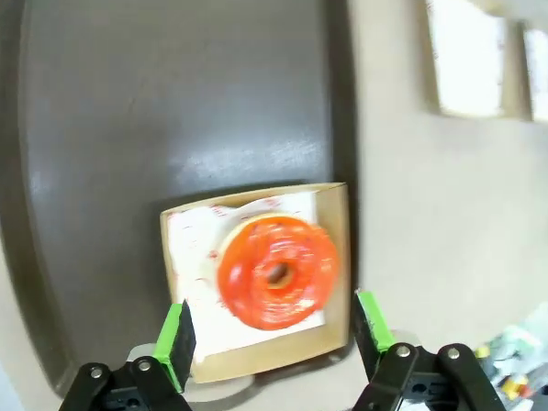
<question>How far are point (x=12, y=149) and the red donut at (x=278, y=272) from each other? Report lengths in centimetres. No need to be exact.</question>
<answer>23cm.</answer>
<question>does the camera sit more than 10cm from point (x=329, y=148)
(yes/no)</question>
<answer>Yes.</answer>
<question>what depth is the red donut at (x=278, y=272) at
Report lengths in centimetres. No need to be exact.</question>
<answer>24cm.</answer>
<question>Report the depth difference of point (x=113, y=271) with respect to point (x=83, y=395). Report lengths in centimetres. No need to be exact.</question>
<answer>17cm.</answer>
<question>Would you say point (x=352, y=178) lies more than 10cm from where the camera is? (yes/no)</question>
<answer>Yes.</answer>
